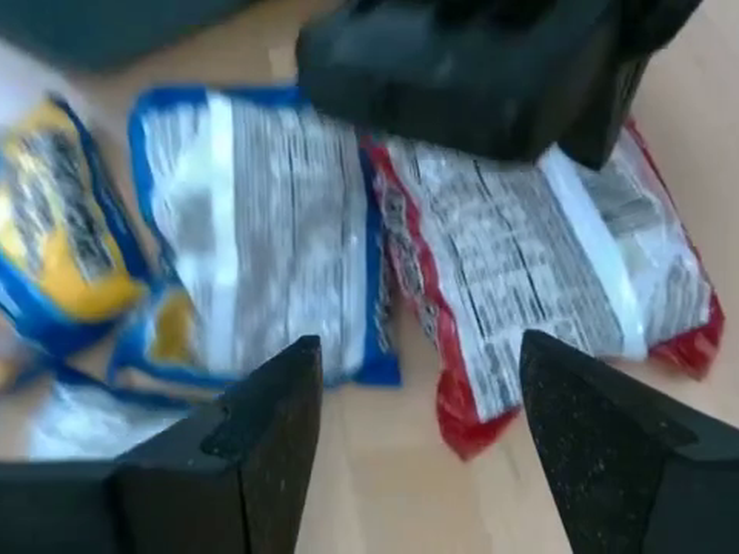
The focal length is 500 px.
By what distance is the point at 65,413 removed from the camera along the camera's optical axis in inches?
7.80

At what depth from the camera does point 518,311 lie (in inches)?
6.94

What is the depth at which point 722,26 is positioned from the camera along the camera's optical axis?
0.219 meters

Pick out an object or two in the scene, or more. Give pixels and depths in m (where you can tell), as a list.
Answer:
- blue packet [265, 216]: 0.191 m
- red packet [542, 263]

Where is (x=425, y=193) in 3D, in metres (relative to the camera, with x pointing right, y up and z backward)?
(0.022, 0.032, -0.192)

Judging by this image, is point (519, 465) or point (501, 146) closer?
point (501, 146)

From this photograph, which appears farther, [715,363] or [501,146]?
[715,363]

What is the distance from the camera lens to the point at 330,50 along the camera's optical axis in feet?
0.383

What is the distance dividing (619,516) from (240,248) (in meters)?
0.152

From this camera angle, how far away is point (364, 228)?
206mm

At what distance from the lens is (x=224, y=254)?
0.189 meters

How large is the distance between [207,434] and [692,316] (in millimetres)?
182

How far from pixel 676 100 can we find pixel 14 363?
0.310 m

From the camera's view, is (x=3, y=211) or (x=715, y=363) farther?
(x=3, y=211)

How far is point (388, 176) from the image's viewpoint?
0.662ft

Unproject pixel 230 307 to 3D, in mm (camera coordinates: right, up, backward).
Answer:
(-52, -11, -186)

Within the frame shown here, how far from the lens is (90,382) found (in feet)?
0.698

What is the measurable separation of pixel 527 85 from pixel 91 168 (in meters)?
0.226
